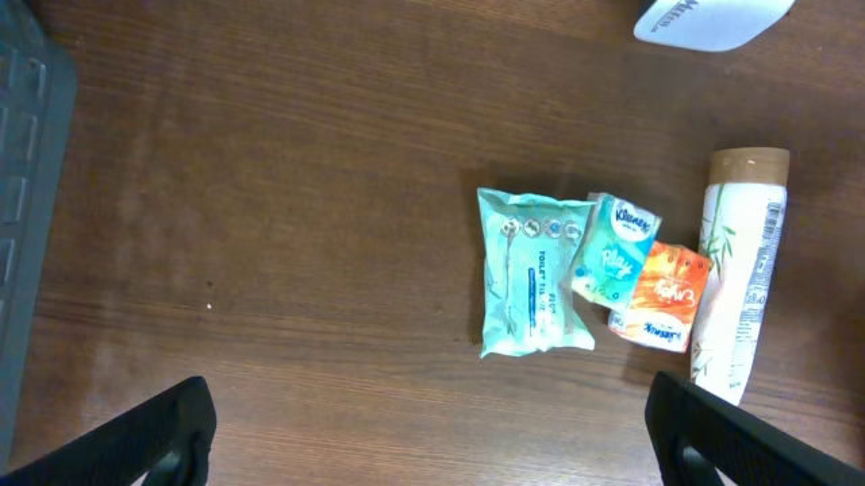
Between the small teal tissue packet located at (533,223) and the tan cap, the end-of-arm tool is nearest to the small teal tissue packet.
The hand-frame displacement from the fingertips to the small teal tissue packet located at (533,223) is 6.9 centimetres right, 4.9 centimetres down and 21.0 centimetres forward.
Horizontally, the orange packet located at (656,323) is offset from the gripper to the right.
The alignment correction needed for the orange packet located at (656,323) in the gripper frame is 16.6 centimetres right and 12.4 centimetres down.
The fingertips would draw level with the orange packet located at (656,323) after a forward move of 19.6 centimetres.
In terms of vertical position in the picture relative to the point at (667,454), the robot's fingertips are further up.
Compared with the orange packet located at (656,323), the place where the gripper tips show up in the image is lower.
